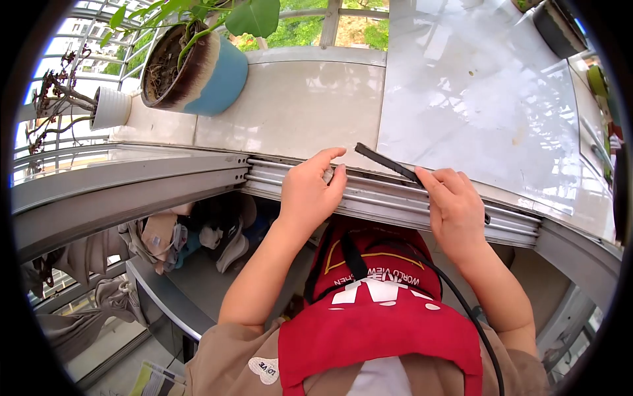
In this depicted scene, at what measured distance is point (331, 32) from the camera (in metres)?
0.295

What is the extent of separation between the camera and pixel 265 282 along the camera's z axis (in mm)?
251

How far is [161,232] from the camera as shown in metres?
0.349

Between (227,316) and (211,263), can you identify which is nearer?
(227,316)

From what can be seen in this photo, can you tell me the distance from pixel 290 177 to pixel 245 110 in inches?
8.45

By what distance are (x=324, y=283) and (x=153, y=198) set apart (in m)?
0.384

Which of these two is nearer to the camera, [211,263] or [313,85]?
[313,85]

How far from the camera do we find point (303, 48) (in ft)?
1.044

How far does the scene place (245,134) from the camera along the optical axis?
36.9 centimetres

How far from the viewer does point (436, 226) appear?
0.736 feet

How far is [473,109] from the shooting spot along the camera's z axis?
26.3 cm

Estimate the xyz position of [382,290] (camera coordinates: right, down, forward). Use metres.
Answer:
(0.084, 0.130, 0.246)

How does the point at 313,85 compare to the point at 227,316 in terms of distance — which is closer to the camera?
the point at 227,316

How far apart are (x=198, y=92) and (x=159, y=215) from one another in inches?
11.16

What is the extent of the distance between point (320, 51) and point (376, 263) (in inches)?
16.05

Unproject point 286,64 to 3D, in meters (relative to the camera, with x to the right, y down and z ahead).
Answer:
(-0.065, -0.251, 0.328)

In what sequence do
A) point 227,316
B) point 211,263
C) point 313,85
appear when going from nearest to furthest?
point 227,316, point 313,85, point 211,263

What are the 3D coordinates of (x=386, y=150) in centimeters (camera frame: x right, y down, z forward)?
(10.9, -7.5, 31.9)

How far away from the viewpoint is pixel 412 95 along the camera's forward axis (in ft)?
0.949

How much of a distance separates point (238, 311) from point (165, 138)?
48.8 cm

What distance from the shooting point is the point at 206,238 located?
515 millimetres

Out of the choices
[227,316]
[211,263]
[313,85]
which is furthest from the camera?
[211,263]

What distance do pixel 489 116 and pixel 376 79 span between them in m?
0.228
